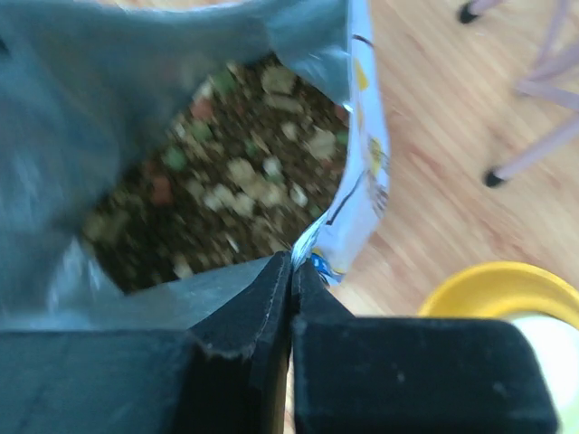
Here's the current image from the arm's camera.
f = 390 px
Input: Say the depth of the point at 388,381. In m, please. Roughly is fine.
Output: Roughly 0.03 m from the viewpoint.
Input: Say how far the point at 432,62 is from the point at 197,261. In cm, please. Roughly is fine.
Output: approx 32 cm
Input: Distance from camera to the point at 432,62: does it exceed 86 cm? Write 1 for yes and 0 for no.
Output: 0
